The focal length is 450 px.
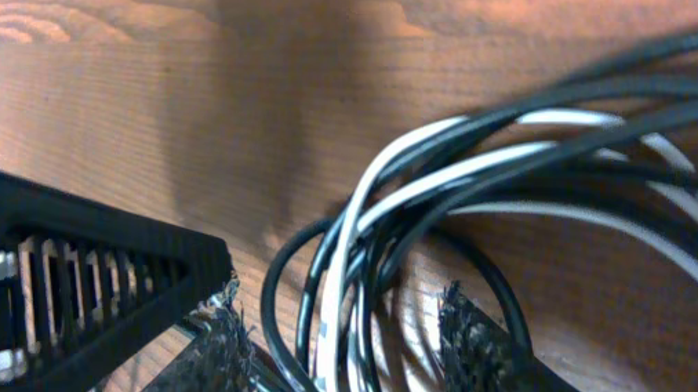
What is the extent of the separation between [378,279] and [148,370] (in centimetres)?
13.6

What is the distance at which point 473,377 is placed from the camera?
0.073 metres

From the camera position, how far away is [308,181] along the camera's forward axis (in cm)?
16.1

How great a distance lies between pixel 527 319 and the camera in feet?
0.388

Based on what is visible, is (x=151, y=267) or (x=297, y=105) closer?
(x=151, y=267)

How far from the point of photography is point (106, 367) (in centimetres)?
10.9

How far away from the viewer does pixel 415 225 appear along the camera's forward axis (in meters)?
0.125

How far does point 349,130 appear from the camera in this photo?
0.501 ft

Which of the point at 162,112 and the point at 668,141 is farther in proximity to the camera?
the point at 162,112

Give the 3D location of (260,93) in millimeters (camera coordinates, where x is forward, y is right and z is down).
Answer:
(178, -36, -41)

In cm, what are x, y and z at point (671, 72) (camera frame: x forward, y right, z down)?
(10.5, 7.5, -2.9)

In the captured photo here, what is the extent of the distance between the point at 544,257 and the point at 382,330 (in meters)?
0.053

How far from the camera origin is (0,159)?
0.322 m

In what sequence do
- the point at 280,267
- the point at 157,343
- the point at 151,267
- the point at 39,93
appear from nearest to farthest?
1. the point at 151,267
2. the point at 280,267
3. the point at 157,343
4. the point at 39,93

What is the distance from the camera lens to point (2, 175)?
96mm

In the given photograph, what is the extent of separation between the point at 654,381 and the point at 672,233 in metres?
0.033

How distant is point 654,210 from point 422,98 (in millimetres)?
67

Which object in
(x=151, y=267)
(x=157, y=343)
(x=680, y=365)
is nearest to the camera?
(x=680, y=365)

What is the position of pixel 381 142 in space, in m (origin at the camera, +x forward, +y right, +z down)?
(0.145, 0.010, -0.017)

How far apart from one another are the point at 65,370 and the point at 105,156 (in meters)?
0.166

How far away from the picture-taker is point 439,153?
0.423 ft

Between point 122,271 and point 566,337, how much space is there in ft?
0.381
